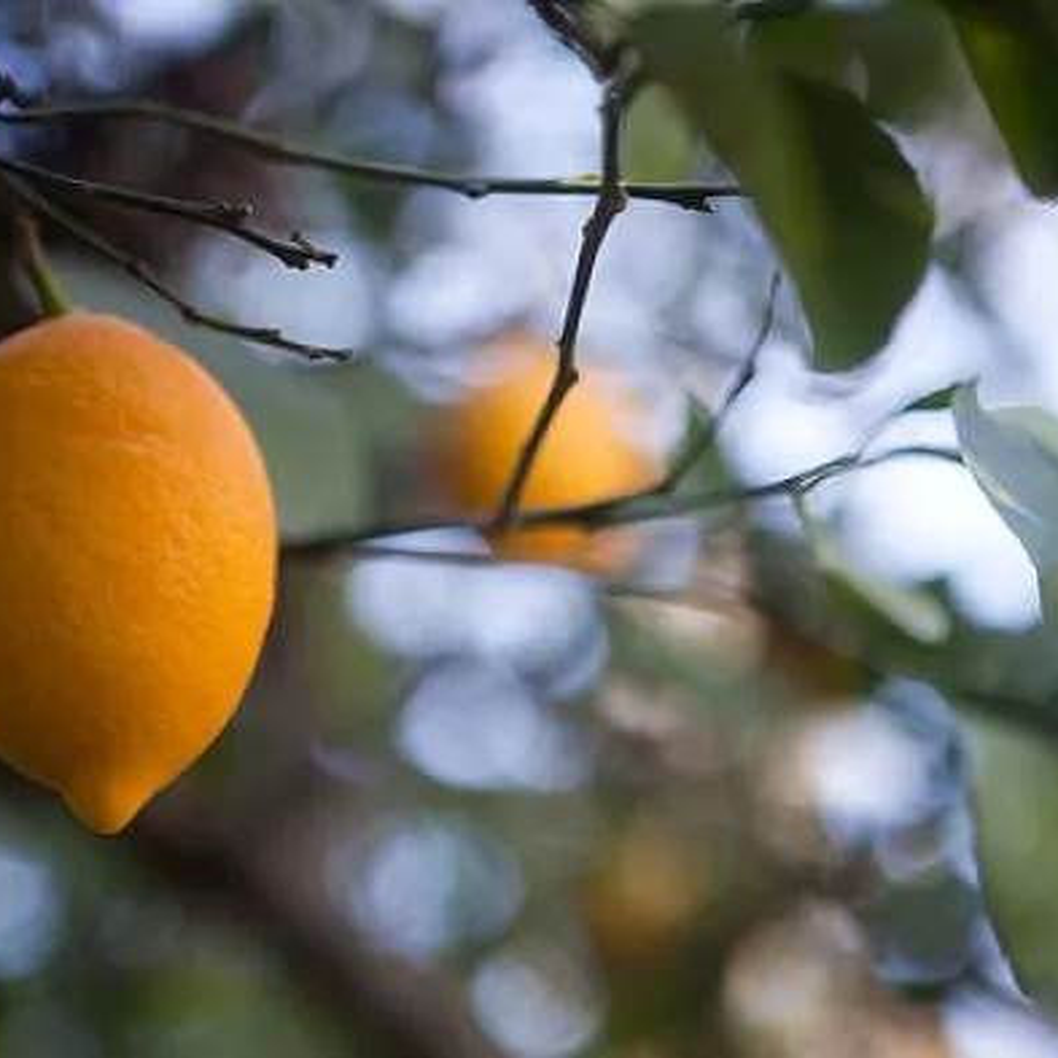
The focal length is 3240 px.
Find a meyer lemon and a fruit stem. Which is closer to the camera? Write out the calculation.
Meyer lemon: pixel (92, 561), depth ~ 47.9 cm
Fruit stem: pixel (41, 270), depth ~ 53.6 cm
Depths: 47.9 < 53.6
Closer: meyer lemon
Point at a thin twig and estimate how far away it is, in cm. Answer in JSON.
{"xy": [354, 165], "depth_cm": 51.3}
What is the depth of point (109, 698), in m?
0.479
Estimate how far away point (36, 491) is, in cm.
47.9
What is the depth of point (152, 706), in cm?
48.2
